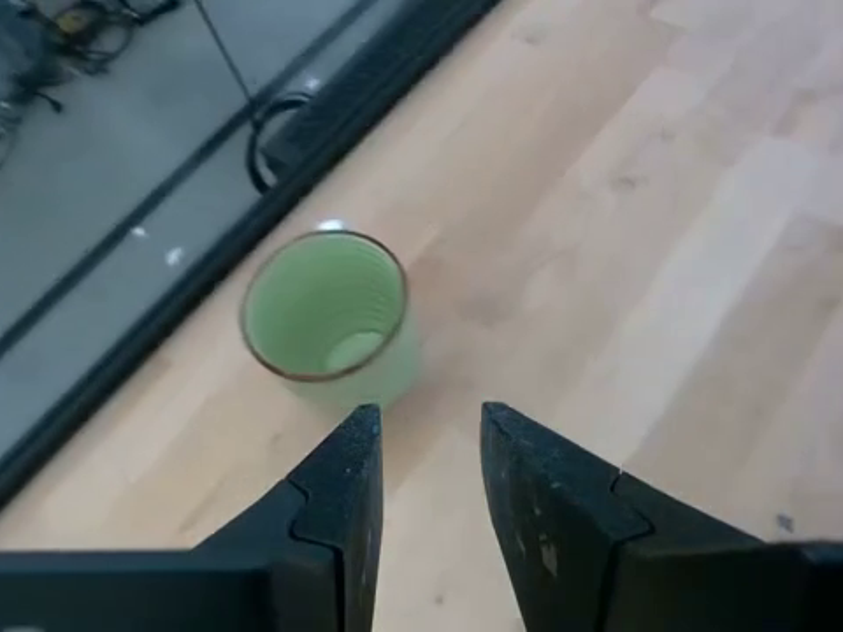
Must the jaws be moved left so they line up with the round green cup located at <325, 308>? yes
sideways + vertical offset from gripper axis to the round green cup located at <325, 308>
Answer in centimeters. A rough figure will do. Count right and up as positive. -4, -5
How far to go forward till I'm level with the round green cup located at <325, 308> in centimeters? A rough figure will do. 22
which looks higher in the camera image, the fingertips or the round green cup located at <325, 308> the round green cup located at <325, 308>
